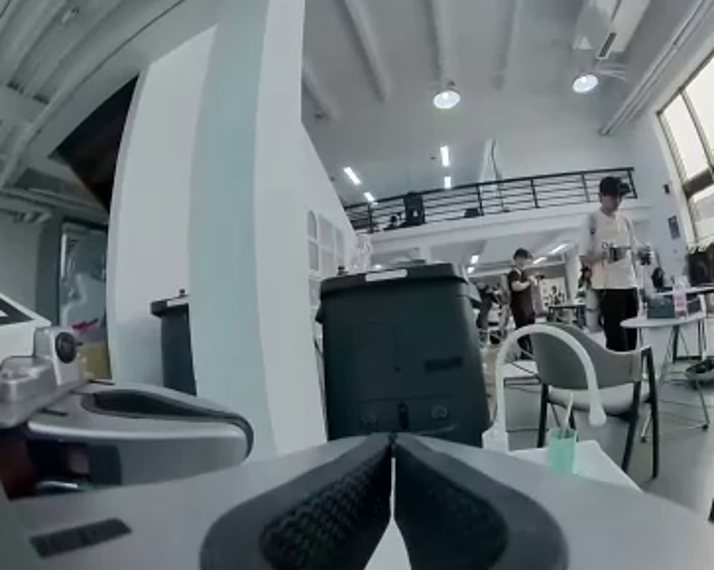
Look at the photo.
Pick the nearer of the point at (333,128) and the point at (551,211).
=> The nearer one is the point at (551,211).
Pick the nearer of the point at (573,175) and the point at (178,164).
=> The nearer one is the point at (178,164).
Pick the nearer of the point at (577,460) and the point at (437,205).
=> The nearer one is the point at (577,460).
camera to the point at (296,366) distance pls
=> 0.72 meters.
